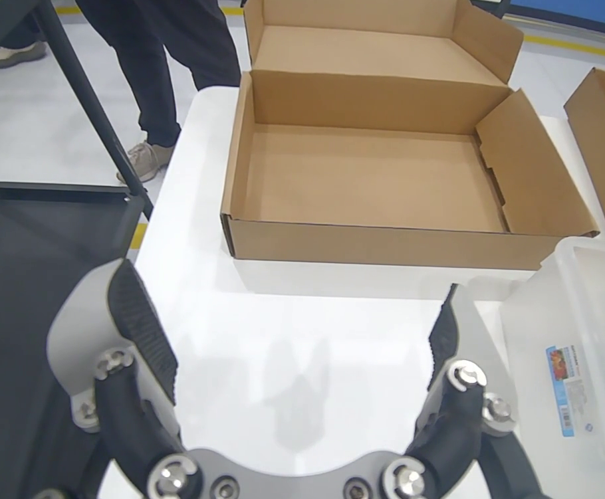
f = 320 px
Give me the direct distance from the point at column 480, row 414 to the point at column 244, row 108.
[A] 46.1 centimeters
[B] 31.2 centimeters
B

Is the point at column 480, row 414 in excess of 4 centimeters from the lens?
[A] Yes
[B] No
A

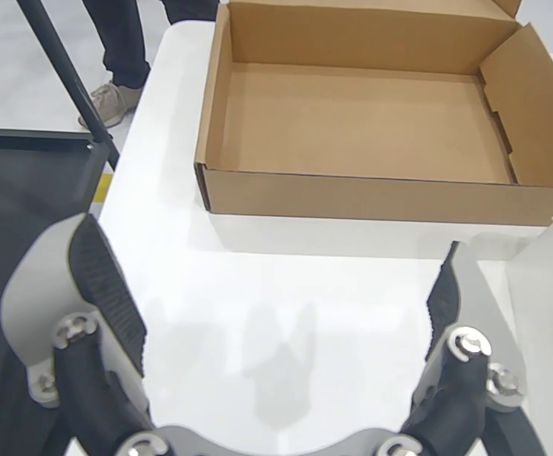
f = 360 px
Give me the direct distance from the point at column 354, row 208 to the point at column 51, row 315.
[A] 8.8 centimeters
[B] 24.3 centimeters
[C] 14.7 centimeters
B

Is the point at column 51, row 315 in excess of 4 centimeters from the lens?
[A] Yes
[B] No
A

